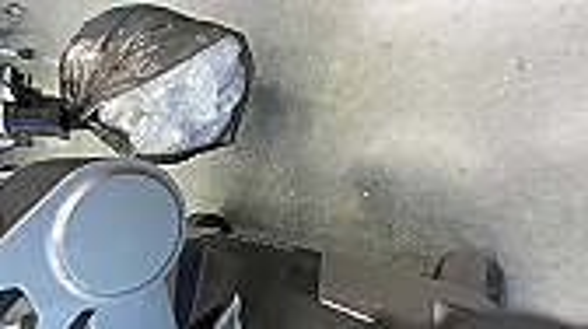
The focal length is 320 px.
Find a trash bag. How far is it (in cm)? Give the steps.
Position in the image: (159, 64)
Opposite edges: (63, 61), (242, 106)
Span in the image = sqrt((242 - 63)^2 + (106 - 61)^2) = 185 px
Physical span: about 29.2 cm
Depth = focal length * physical span / span in the image = 320 * 29.2 / 185 = 50.5 cm
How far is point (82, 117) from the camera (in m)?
0.528
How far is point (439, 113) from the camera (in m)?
0.511
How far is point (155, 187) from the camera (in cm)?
30.5
